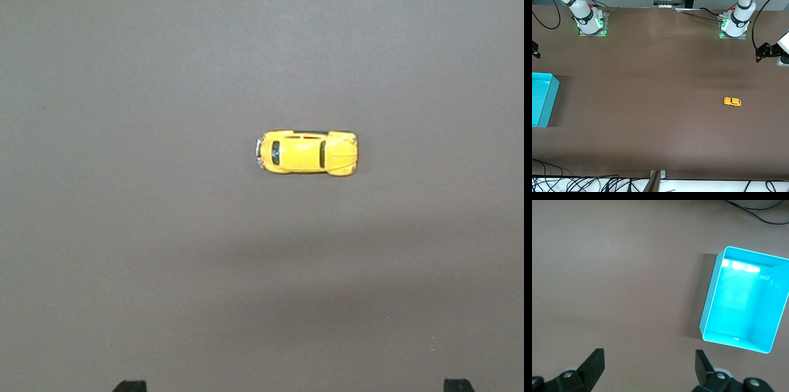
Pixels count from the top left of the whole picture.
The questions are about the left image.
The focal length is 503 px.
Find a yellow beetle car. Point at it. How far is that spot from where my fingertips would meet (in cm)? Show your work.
Where the fingertips would meet: at (297, 387), depth ≈ 16.4 cm
Yellow beetle car: at (308, 154), depth ≈ 53.7 cm
Forward = object depth - fingertip depth = 53.7 - 16.4 = 37.3 cm
Right of the fingertips ≈ -1.1 cm
Down from the fingertips ≈ -10.9 cm
Total distance = sqrt(forward^2 + right^2 + down^2) = sqrt(37.3^2 + (-1.1)^2 + (-10.9)^2) = 38.9 cm
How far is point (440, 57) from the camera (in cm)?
54.4
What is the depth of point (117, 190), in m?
0.568
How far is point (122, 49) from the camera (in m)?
0.541
